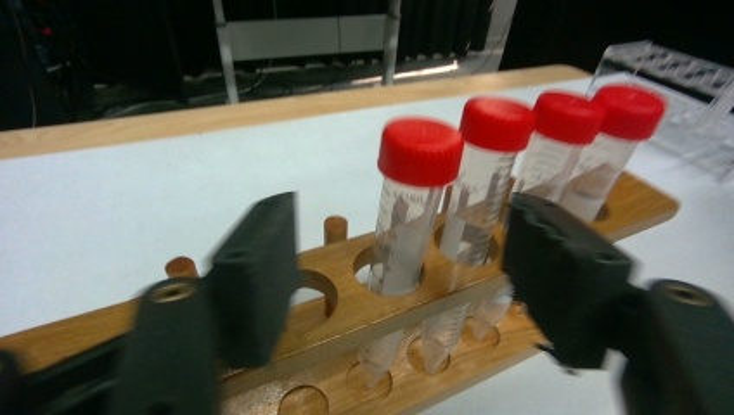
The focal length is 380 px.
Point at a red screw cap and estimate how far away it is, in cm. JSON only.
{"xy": [632, 106], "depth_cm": 11.7}
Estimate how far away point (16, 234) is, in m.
0.236
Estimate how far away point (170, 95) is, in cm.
150.2
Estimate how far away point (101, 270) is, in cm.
21.8
